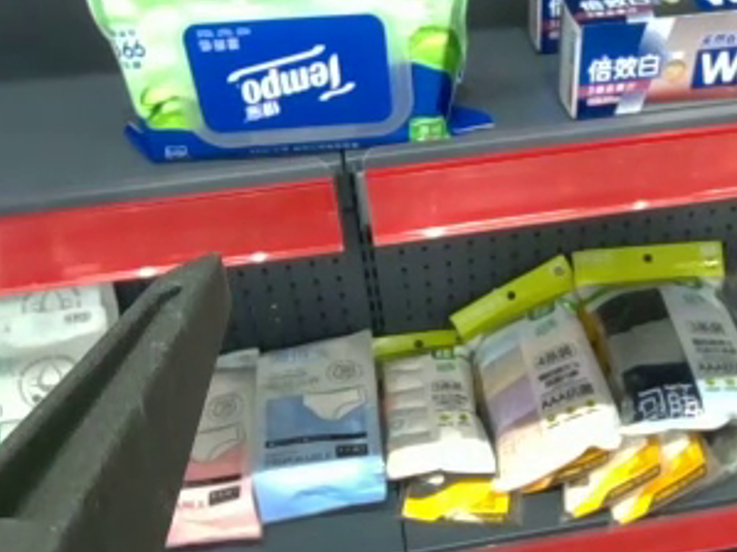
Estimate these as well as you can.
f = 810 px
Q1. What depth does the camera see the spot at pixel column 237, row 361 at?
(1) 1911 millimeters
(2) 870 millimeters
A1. (2)

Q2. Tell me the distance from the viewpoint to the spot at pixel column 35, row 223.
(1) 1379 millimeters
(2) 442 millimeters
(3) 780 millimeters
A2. (2)

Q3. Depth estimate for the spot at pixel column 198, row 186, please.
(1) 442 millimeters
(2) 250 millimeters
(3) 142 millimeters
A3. (1)

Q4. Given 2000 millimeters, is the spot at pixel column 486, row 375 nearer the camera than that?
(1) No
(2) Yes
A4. (2)

